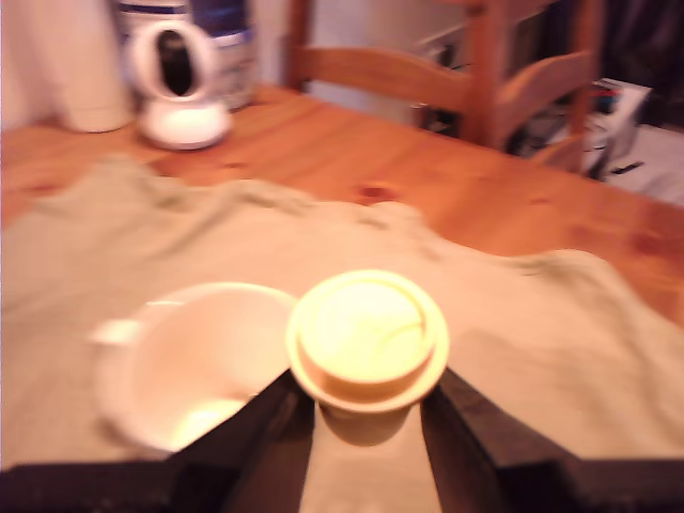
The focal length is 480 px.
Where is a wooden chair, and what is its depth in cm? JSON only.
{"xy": [449, 74], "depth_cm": 64.7}
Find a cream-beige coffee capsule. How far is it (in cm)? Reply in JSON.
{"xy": [366, 340], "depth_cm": 10.6}
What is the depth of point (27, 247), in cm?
35.9
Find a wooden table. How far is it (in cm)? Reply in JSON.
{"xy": [428, 171], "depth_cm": 48.6}
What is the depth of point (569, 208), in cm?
43.8
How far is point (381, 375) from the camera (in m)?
0.099
